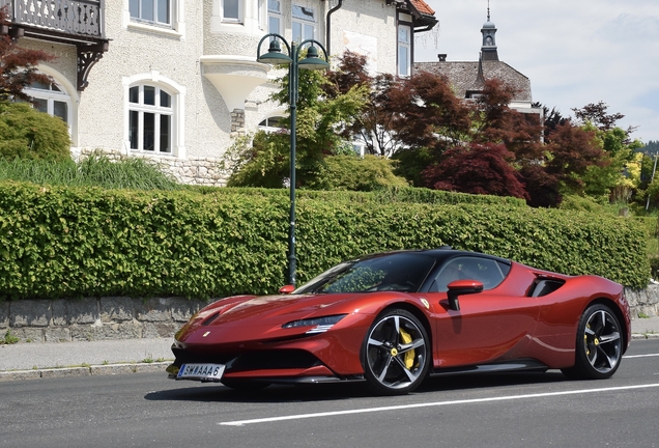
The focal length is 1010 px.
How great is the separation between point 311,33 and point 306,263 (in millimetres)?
20160

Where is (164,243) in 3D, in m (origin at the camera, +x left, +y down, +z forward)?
(2.63, 0.31, 16.12)

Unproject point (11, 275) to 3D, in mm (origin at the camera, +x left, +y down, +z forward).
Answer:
(4619, 746, 14727)

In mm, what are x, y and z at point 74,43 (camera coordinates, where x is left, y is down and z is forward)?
(6957, -4925, 27578)

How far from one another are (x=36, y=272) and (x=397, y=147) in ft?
74.3

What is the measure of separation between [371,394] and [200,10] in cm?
2451

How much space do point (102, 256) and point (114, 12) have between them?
15198 mm

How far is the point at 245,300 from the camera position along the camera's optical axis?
9734mm

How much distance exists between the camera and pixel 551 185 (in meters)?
33.8

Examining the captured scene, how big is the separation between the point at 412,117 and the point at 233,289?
16.8 m

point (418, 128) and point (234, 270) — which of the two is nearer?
point (234, 270)

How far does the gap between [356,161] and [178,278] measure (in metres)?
12.0

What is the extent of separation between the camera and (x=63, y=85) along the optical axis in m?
28.1

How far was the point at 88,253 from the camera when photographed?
15438 mm

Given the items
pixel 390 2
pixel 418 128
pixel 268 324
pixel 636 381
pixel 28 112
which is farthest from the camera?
pixel 390 2

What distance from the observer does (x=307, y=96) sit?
86.8 feet

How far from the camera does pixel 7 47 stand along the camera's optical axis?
23.5 m

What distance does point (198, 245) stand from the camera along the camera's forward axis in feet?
54.3

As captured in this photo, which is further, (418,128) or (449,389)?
(418,128)

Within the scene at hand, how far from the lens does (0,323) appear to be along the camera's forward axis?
587 inches

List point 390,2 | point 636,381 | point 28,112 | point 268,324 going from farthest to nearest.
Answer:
1. point 390,2
2. point 28,112
3. point 636,381
4. point 268,324

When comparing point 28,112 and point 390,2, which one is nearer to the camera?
point 28,112

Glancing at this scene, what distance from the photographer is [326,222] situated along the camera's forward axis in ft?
60.1
